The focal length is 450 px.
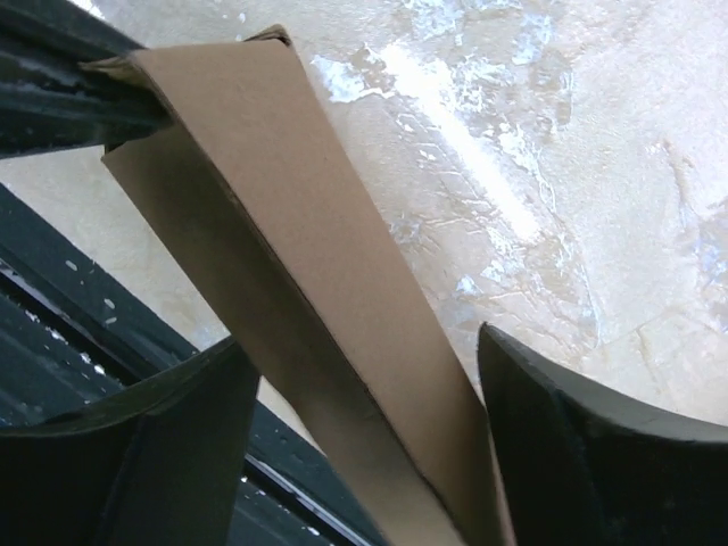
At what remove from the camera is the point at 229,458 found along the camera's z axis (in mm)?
113

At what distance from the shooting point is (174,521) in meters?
0.083

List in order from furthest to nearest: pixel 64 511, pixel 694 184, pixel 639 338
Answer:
pixel 639 338 > pixel 694 184 > pixel 64 511

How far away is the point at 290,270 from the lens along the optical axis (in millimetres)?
82

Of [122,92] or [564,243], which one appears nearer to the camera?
[122,92]

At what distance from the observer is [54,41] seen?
0.064m

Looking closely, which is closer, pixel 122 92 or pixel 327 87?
pixel 122 92

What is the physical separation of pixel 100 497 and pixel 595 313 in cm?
23.1

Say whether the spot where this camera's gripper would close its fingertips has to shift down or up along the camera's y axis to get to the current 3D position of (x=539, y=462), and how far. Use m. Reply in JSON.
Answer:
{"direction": "down", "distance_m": 0.021}

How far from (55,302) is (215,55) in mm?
195

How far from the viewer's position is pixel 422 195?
0.680ft

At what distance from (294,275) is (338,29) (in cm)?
14.2

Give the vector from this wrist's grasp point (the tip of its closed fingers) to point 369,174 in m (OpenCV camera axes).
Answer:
(0.000, -0.066, 0.053)

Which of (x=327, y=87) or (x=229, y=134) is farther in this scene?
(x=327, y=87)

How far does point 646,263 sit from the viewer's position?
22.5 centimetres

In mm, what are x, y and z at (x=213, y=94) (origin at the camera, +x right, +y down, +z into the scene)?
(-26, -31, 74)

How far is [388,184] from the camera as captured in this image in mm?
205

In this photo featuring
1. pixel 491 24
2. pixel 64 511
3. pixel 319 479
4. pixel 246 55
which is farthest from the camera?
pixel 319 479

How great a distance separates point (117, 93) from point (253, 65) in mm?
25

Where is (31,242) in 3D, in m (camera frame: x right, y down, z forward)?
(-0.158, -0.017, 0.205)

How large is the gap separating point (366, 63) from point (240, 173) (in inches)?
5.30

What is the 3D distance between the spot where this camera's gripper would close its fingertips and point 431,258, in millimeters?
80

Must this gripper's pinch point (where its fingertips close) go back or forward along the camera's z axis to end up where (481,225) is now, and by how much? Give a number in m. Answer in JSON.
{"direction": "forward", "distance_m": 0.064}

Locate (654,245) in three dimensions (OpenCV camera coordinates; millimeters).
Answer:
(141, -17, 222)

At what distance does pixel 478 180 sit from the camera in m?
0.206

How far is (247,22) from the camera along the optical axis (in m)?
0.179

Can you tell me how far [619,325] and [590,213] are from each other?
0.066 m
